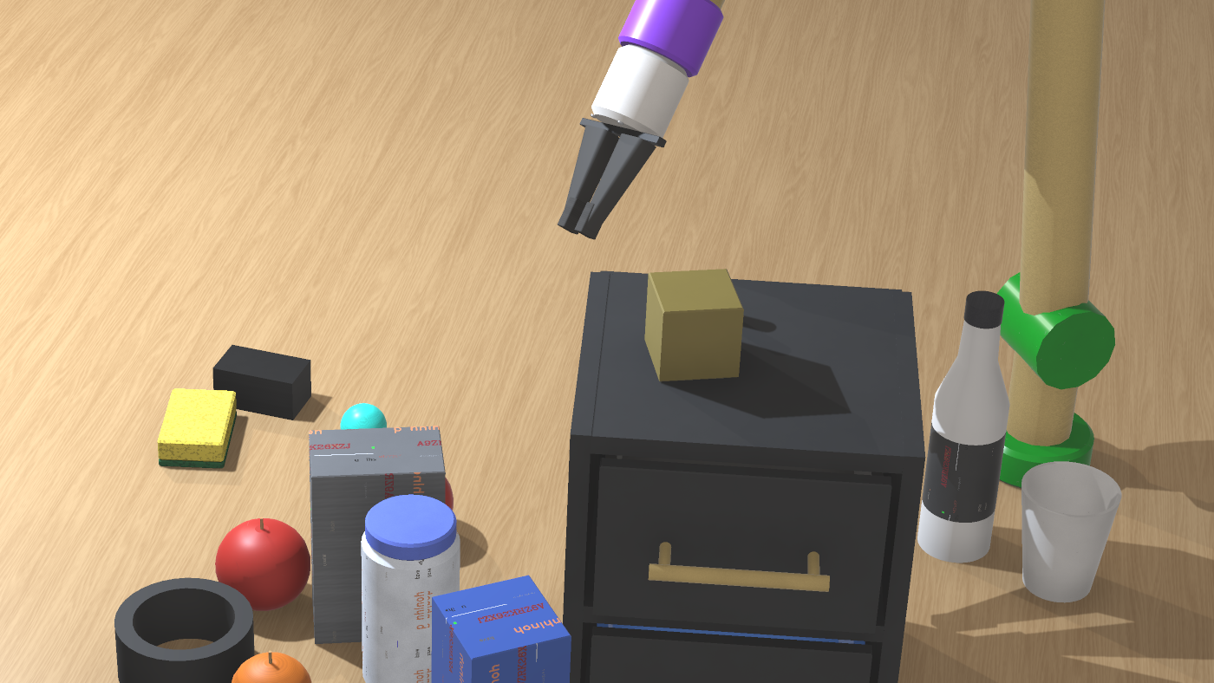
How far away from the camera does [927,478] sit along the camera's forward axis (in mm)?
2158

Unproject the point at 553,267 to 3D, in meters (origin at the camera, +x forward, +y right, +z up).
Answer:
(2.566, -0.051, 0.072)

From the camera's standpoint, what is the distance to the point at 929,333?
248.8 centimetres

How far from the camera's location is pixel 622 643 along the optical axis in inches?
72.61

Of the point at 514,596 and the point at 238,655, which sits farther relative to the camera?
the point at 238,655

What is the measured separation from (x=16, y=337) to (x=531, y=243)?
50.9 cm

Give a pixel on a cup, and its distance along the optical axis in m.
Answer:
[1065, 528], 2.083 m

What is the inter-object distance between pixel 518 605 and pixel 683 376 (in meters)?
0.20

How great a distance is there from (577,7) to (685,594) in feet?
4.58

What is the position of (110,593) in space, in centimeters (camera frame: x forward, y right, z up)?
(209.2, -39.1, -19.8)

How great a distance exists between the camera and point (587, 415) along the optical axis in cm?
179.2

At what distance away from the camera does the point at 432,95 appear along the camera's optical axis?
9.442 ft

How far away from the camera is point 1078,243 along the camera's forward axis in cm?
216.3

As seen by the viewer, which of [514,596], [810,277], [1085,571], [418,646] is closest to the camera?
[514,596]

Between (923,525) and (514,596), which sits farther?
(923,525)

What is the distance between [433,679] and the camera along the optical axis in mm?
1818

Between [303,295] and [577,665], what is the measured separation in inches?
28.98

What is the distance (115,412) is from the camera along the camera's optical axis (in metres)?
2.32
